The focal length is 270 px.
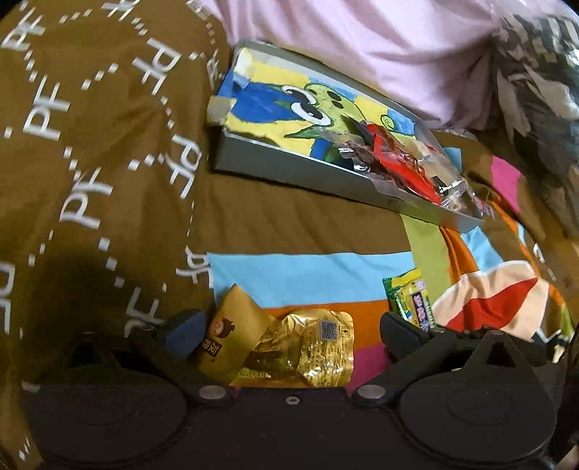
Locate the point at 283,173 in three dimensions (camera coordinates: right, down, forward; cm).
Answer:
(-0.7, -6.0, 21.0)

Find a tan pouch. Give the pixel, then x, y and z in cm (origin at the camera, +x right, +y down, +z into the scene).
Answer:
(235, 325), at (-3.1, 4.2, 14.0)

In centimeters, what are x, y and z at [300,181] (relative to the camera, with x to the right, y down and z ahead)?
(0.6, -5.6, 21.9)

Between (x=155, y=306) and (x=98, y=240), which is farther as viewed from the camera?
(x=155, y=306)

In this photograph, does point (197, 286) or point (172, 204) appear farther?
point (197, 286)

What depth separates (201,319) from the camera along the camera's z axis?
127 mm

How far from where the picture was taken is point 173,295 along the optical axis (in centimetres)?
13.5

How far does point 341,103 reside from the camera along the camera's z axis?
357mm

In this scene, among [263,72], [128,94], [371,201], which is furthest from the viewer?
[263,72]

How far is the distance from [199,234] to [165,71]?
0.115m

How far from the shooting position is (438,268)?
276 millimetres

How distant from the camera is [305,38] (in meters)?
0.291

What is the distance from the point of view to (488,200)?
37.3cm

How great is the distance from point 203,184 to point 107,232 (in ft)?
0.366

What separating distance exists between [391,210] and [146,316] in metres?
0.243

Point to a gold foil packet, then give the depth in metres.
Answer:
(308, 347), 0.153 metres

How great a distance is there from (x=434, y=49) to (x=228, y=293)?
53.7 centimetres

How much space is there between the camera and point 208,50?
0.157m

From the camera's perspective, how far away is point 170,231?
0.435 feet
